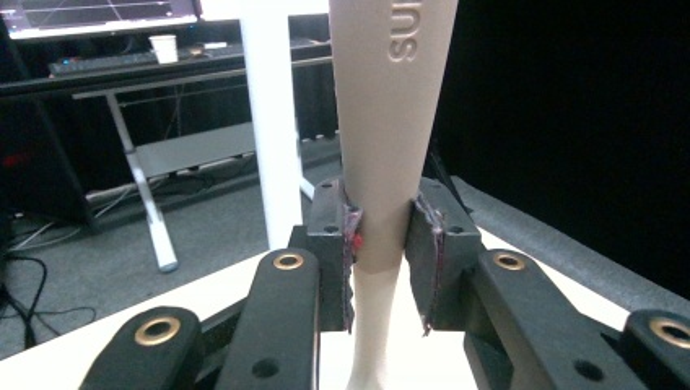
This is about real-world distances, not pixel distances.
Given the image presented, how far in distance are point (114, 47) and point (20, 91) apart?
61.3cm

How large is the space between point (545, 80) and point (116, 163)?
199.9 centimetres

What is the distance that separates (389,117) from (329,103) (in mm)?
2361

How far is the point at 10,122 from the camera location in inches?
51.48

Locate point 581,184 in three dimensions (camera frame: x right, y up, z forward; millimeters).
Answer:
(870, 40, 1290)

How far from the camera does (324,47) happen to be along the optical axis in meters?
1.189

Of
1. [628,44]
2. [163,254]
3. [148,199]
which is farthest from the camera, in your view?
[148,199]

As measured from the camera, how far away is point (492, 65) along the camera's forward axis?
4.769 ft

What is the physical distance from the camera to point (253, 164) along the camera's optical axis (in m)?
2.160

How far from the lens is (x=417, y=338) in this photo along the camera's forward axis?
41.2 cm

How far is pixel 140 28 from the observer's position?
4.189 feet

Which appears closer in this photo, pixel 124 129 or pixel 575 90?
pixel 575 90

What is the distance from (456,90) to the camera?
164.8 centimetres

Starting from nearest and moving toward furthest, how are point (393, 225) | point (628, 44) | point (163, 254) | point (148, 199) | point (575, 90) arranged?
point (393, 225) → point (628, 44) → point (575, 90) → point (163, 254) → point (148, 199)

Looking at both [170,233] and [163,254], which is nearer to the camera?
[163,254]

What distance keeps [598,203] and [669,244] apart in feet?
0.749

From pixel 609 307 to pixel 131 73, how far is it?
109.5 cm

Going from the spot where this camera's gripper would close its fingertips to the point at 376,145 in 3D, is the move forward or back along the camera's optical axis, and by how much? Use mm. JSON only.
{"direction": "back", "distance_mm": 36}

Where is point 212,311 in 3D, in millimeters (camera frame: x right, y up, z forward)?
(-172, -151, 457)

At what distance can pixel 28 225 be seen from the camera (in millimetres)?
1675

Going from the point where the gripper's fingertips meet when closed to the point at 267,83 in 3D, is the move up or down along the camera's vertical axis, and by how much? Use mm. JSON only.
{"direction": "up", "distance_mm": 55}

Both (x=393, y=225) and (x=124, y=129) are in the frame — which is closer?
(x=393, y=225)

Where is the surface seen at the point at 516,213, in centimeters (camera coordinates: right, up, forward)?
(81.6, -8.7, 167.6)

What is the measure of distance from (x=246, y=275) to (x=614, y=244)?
1.334 meters

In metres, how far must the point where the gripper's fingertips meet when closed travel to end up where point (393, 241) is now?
0.019

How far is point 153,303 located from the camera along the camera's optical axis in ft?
1.541

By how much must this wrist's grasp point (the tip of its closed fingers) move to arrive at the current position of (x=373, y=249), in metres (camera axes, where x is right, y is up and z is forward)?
(-0.002, -0.007, -0.017)
